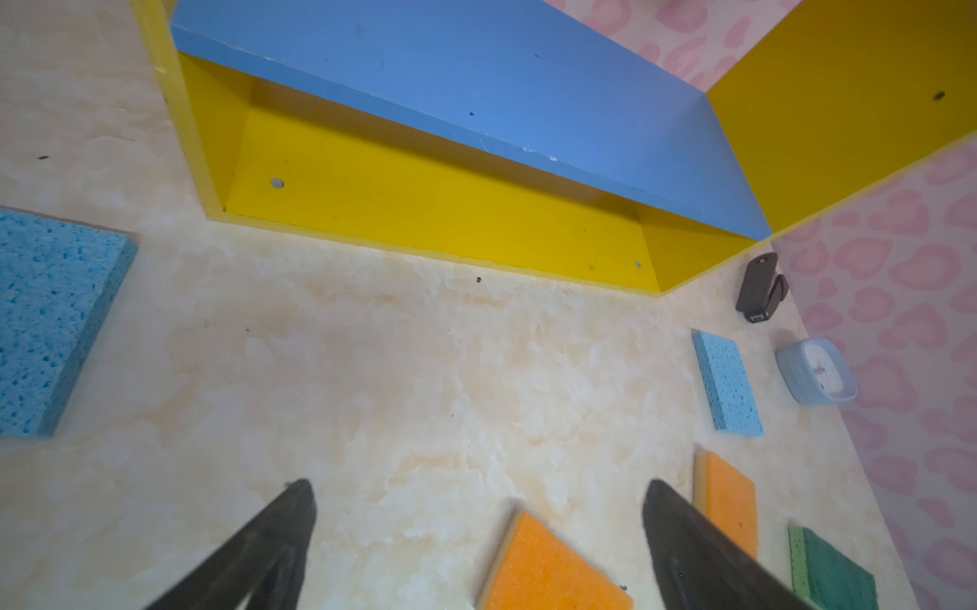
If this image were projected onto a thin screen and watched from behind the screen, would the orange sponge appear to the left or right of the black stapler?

right

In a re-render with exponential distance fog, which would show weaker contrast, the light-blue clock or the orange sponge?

the light-blue clock

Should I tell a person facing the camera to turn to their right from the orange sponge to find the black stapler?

no

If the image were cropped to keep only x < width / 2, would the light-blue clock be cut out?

yes

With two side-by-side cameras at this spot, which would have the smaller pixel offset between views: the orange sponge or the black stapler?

the black stapler

